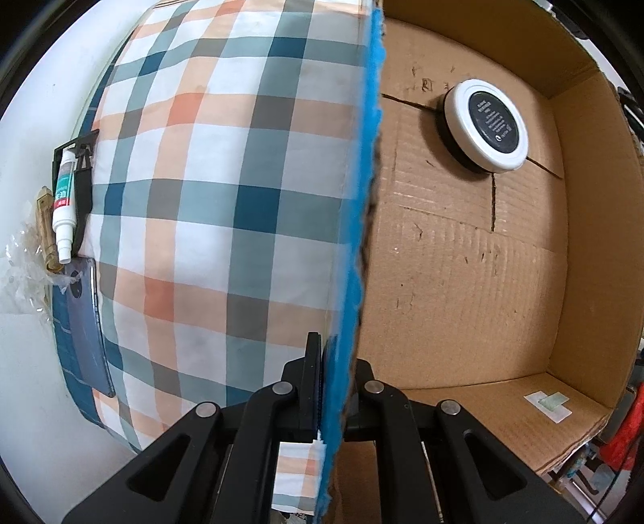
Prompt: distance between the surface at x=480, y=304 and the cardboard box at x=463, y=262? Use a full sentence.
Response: The 3D distance between the surface at x=480, y=304 and the cardboard box at x=463, y=262 comes to 3.6 cm.

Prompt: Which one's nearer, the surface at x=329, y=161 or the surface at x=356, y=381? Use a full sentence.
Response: Of the two, the surface at x=329, y=161 and the surface at x=356, y=381, the one nearest the camera is the surface at x=356, y=381.

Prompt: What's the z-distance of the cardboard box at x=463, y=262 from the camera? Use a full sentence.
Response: Looking through the camera, the cardboard box at x=463, y=262 is about 15.4 cm away.

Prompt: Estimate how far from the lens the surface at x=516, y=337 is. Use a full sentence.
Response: The camera sees the surface at x=516, y=337 at a depth of 16.0 cm.

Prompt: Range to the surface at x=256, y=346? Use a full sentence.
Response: The range from the camera to the surface at x=256, y=346 is 16.2 cm.

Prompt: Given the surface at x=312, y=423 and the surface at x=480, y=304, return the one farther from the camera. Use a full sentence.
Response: In this photo, of the surface at x=312, y=423 and the surface at x=480, y=304, the more distant one is the surface at x=480, y=304.

